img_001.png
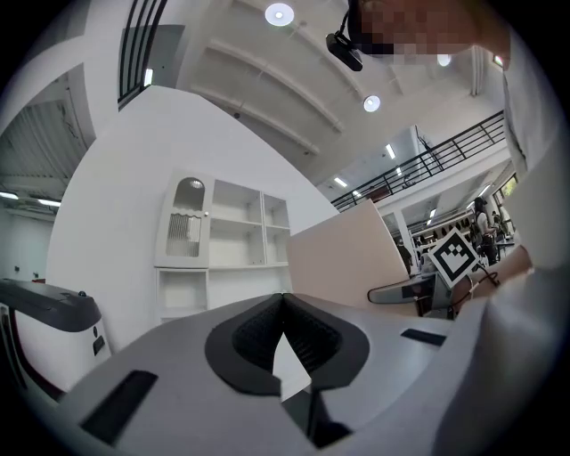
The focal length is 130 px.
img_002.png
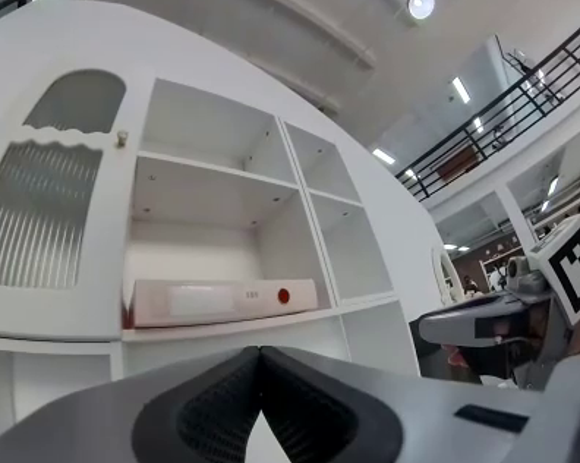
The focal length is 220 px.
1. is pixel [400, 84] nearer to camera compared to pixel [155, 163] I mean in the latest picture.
no
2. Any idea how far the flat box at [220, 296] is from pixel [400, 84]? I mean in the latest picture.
5.50 meters
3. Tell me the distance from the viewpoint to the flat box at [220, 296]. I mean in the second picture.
0.29 meters
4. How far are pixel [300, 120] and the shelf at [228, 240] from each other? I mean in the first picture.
4.73 meters
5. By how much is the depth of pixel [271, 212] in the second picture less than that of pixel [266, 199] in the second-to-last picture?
0.53 meters
